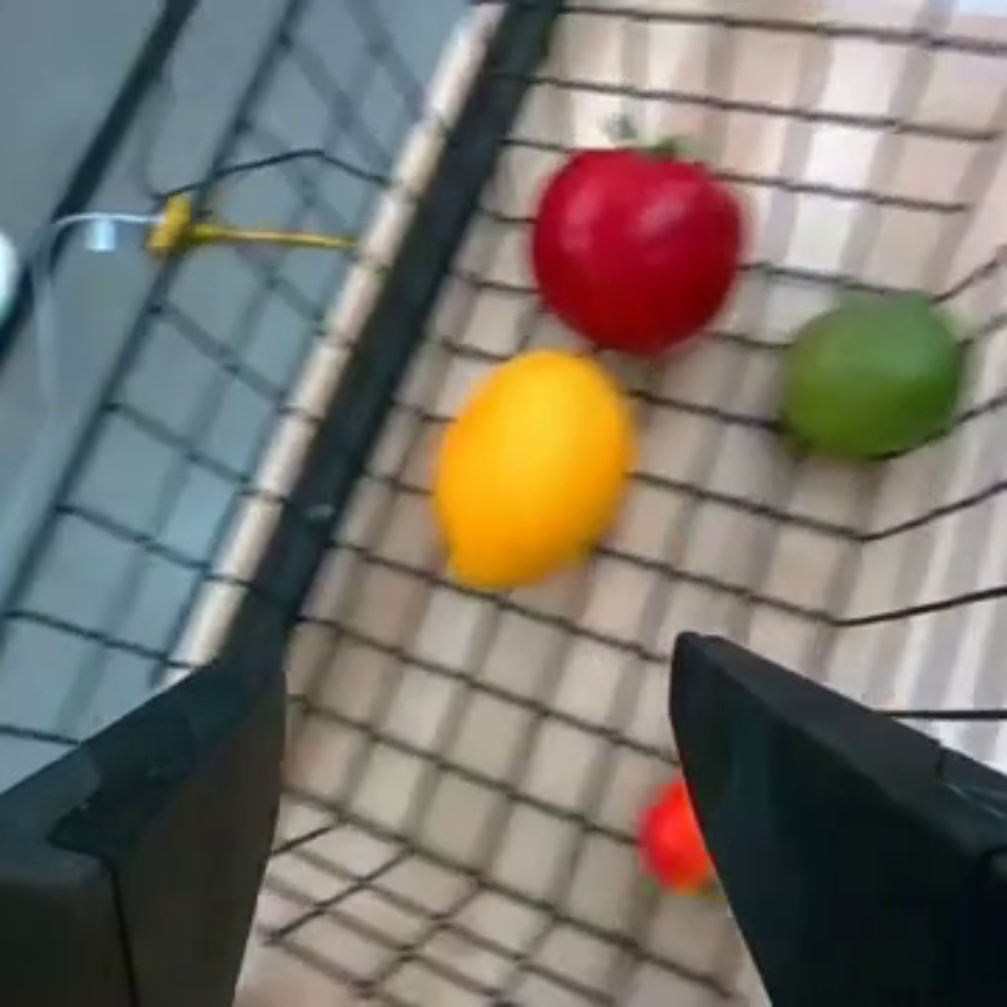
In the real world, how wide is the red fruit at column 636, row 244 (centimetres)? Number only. 6.3
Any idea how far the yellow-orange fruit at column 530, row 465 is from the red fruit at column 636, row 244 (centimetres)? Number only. 7.2
